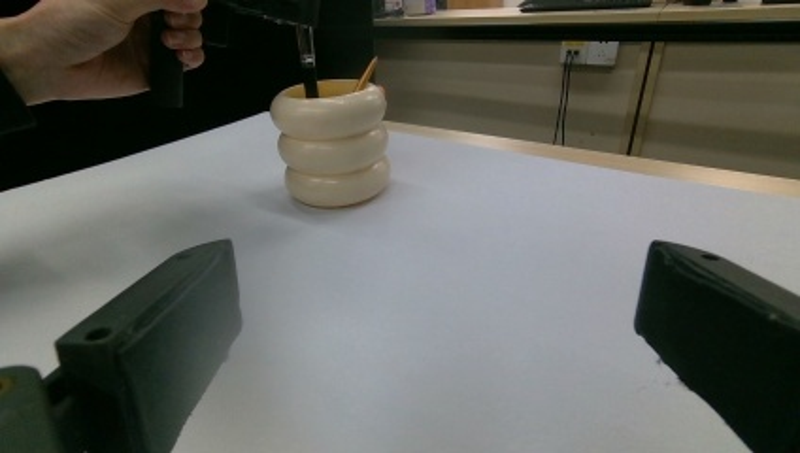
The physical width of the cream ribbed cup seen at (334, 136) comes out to 97 millimeters.
